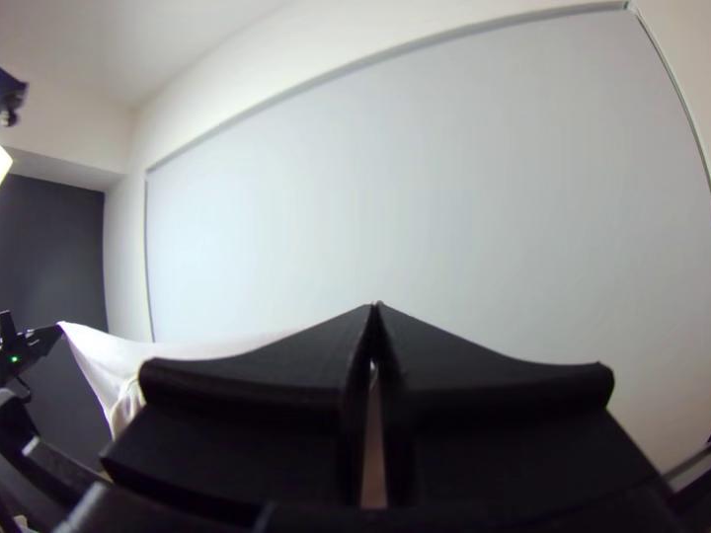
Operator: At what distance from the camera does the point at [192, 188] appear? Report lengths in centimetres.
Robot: 105.1 cm
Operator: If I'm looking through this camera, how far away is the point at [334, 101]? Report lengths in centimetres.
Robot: 79.5 cm
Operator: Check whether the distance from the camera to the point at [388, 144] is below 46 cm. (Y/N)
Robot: N
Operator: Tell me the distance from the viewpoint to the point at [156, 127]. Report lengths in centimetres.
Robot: 124.8 cm
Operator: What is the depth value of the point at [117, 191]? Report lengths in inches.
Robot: 55.8 in
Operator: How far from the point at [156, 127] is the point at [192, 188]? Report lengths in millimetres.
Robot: 522 mm
